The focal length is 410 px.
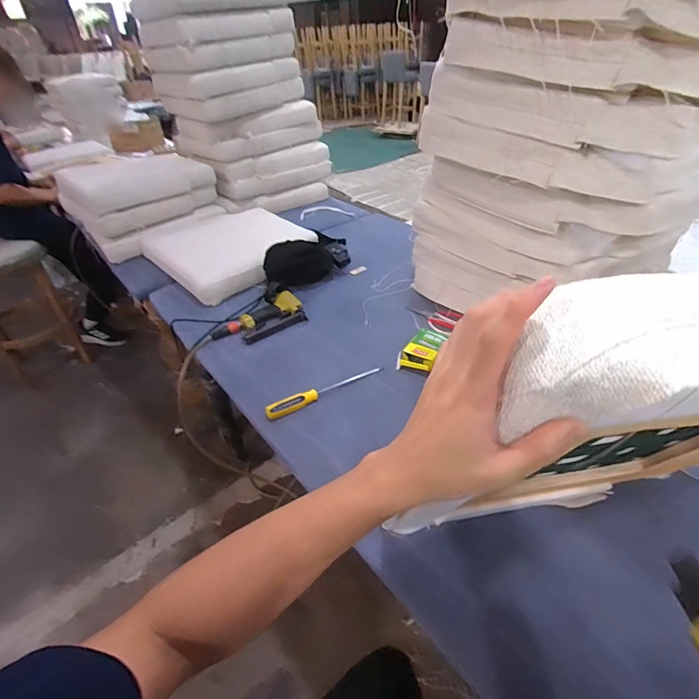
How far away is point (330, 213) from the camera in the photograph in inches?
71.35

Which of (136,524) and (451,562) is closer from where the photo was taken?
(451,562)

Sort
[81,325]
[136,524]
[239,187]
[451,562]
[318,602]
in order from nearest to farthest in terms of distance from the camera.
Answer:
1. [451,562]
2. [318,602]
3. [136,524]
4. [239,187]
5. [81,325]

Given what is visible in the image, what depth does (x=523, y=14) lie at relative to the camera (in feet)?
2.365

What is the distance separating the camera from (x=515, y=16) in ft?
2.417

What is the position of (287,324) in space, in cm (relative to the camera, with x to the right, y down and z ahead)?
(-17.1, -6.8, 114.8)

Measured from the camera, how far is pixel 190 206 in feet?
5.368

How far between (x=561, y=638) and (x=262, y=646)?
942mm

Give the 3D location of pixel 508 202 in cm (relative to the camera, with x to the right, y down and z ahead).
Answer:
(33.8, -31.2, 87.8)

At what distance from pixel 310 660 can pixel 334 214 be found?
1.604 metres

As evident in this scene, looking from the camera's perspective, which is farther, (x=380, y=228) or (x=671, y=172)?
(x=380, y=228)

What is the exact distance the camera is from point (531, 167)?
810 mm

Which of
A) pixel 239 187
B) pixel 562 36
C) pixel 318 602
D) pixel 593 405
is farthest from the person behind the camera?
pixel 239 187

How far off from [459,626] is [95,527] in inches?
62.94

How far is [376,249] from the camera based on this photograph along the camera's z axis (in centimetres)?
150.8

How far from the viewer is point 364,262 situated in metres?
1.401

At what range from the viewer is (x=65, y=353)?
2328 millimetres

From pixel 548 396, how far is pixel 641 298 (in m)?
0.099

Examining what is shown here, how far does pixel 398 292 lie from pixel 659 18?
75.5 cm

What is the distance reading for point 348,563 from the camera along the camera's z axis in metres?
1.255

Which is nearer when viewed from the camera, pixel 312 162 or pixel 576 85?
pixel 576 85

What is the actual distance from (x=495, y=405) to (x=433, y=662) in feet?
4.056

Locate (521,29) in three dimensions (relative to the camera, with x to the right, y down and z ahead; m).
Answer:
(0.309, -0.576, 0.746)
